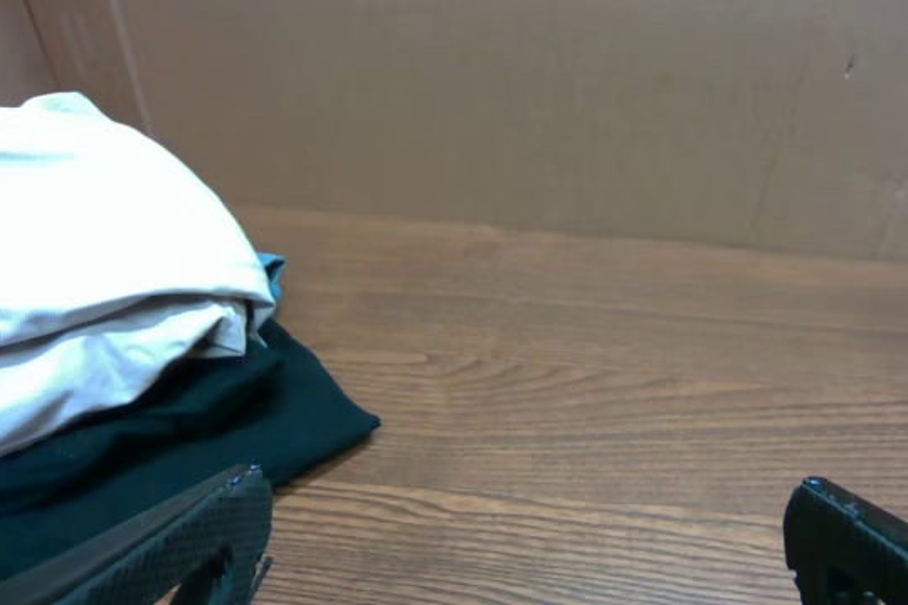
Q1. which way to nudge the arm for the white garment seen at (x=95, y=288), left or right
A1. Left

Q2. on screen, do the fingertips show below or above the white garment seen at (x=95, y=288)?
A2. Below

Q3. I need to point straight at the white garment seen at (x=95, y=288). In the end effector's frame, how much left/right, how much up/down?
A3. Left by 18.7 cm; down by 2.3 cm

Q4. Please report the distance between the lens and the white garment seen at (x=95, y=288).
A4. Approximately 23.0 cm

